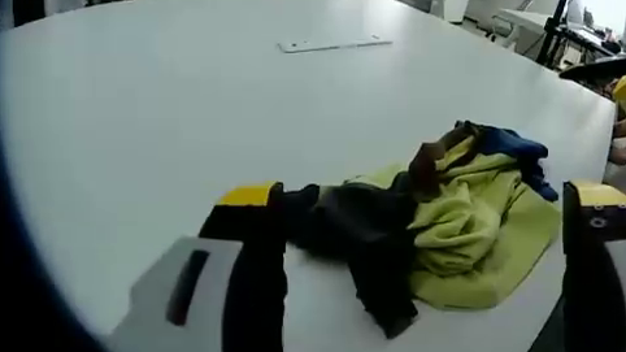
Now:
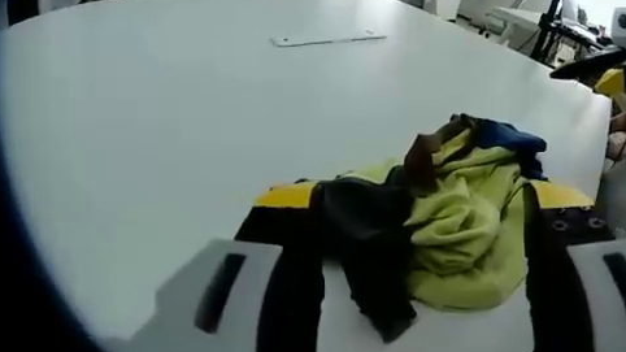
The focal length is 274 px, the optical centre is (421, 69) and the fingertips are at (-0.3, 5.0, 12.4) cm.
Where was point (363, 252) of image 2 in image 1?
[369, 254]
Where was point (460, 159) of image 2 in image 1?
[463, 165]
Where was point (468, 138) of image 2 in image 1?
[471, 145]
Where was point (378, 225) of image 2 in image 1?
[385, 228]
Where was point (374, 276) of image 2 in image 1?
[379, 276]
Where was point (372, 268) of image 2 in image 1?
[377, 269]
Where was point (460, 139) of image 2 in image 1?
[463, 146]
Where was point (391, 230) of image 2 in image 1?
[396, 233]
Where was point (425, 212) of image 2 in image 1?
[427, 216]
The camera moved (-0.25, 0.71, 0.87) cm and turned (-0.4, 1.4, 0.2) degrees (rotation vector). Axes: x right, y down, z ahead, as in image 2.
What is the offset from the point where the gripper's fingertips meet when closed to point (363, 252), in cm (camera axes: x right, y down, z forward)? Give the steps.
In image 1: (369, 254)
Lens distortion: too large to triangulate
Depth ≈ 15.1 cm
Right of the camera ≈ -3.9 cm
Down from the camera ≈ 12.3 cm
From the fingertips = (right, down, depth) - fingertips = (-3.9, 12.3, 15.1) - (-0.3, 5.0, 12.4) = (-3.6, 7.3, 2.7) cm
Between the fingers? no
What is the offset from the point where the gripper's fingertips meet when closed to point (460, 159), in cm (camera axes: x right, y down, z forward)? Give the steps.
In image 1: (463, 165)
Lens distortion: small
Corrected for the turn = (463, 165) rotated by (0.4, -1.4, -0.2) degrees = (456, 162)
Shift in x = 456 - 460 = -4 px, too small to triangulate
Depth ≈ 27.6 cm
Right of the camera ≈ 4.1 cm
Down from the camera ≈ 9.4 cm
From the fingertips = (right, down, depth) - fingertips = (4.1, 9.4, 27.6) - (-0.3, 5.0, 12.4) = (4.4, 4.4, 15.2) cm
Between the fingers? no
